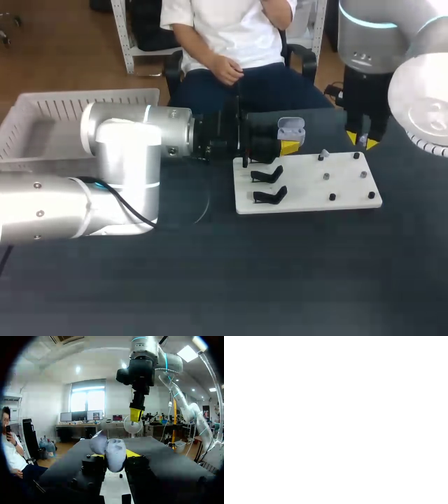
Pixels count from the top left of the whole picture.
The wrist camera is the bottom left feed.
Question: Find the distance between point (105, 416) and the camera.
Answer: about 8.9 ft

Question: Depth of point (84, 436) from the viewer?
Answer: about 8.5 ft

Question: Camera-to-point (73, 461) range?
Answer: about 0.9 ft

